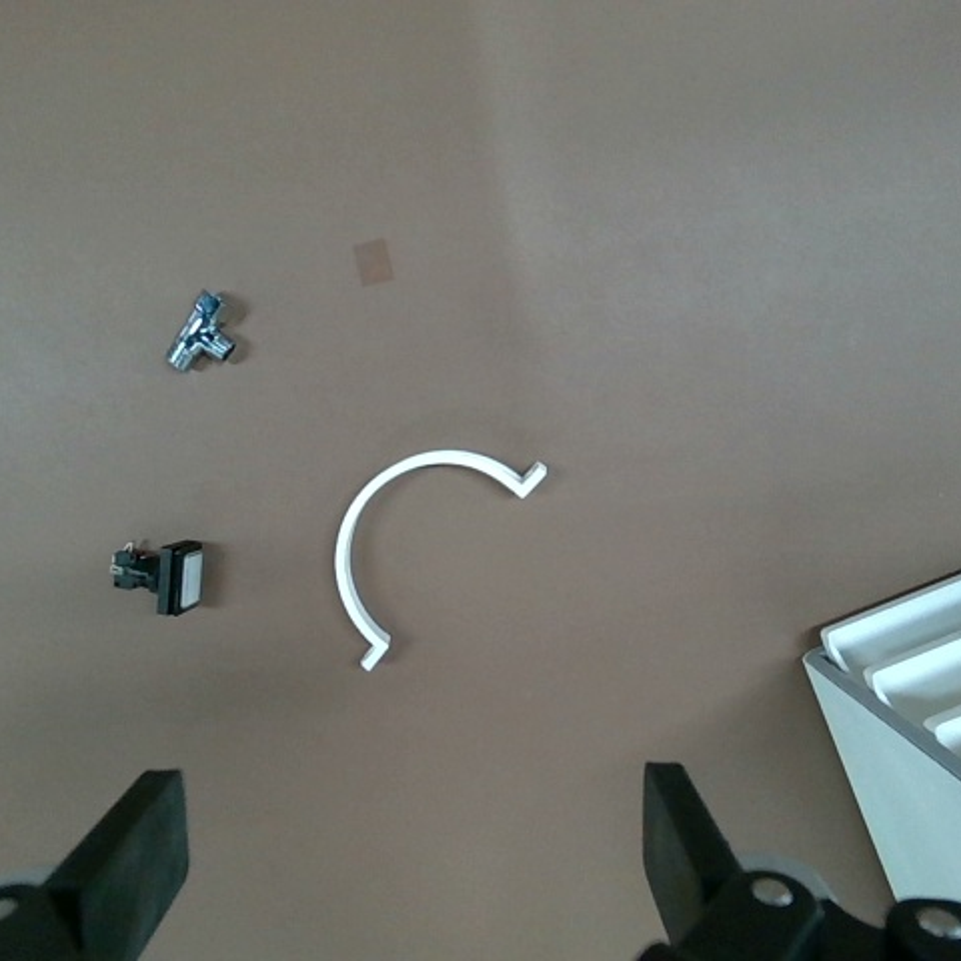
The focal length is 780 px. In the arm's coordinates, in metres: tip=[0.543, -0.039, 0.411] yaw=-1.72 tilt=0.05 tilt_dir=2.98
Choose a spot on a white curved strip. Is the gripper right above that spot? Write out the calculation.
White curved strip: at (515, 481)
Where the gripper would land: (453, 496)
Gap right in the picture ≈ 0.045 m
Gap up in the picture ≈ 0.012 m
Picture right, in the arm's axes = (cos(yaw), sin(yaw)) = (cos(-1.72), sin(-1.72)) = (-0.149, -0.989)
Picture up, in the arm's axes = (-sin(yaw), cos(yaw)) = (0.989, -0.149)
Move = gap right × picture right + gap up × picture up = 0.045 × (-0.149, -0.989) + 0.012 × (0.989, -0.149) = (0.005, -0.046) m
Goal = tip + move = (0.543, -0.039) + (0.005, -0.046) = (0.548, -0.085) m
Distance to move = √(0.005² + (-0.046)²) = 0.046 m
Lined up (within 0.02 m)? 0.046 ≥ 0.02, so no
